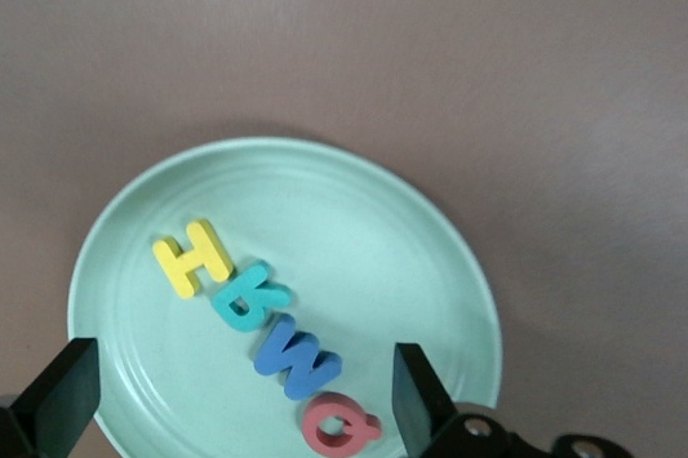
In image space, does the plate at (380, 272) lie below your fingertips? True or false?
False
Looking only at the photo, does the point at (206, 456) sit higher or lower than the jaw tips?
Lower
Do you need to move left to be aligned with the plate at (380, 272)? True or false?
False
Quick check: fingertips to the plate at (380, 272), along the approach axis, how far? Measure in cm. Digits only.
7.0
